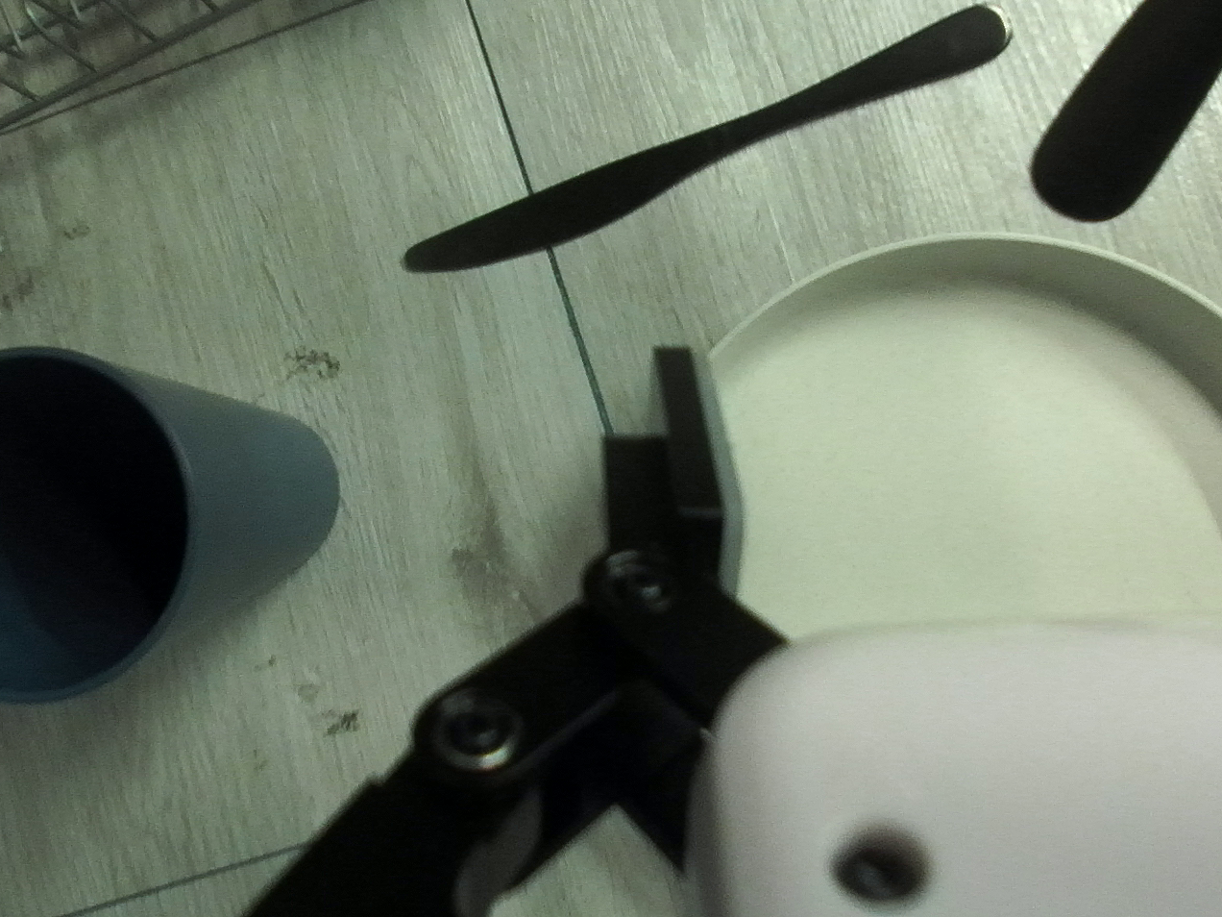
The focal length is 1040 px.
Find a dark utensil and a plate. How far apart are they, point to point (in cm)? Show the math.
Dark utensil: at (962, 42), depth: about 38.1 cm
Plate: at (1019, 421), depth: about 37.5 cm
Gap in the image plane: about 14.1 cm
Depth gap = 38.1 - 37.5 = 0.6 cm
Distance = sqrt(gap in the image plane^2 + depth gap^2) = sqrt(14.1^2 + 0.6^2) = 14.1 cm
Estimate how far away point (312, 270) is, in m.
0.406
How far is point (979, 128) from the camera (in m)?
0.382
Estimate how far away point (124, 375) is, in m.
0.255
